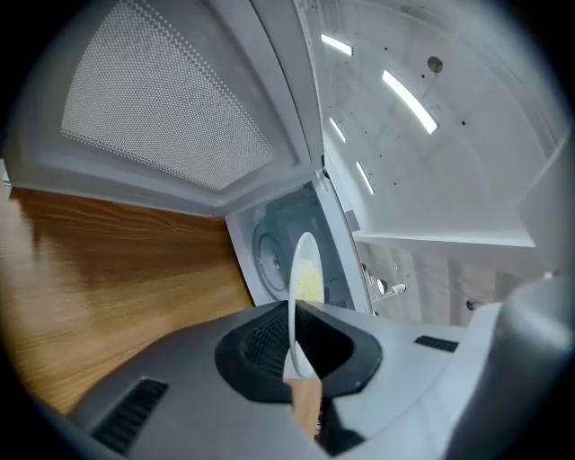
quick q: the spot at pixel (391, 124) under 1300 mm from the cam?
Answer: No
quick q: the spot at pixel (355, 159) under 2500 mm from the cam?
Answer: No
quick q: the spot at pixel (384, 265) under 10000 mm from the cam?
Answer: Yes
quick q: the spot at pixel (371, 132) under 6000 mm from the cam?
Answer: Yes
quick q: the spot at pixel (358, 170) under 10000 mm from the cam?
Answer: Yes
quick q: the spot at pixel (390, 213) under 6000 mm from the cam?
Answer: Yes
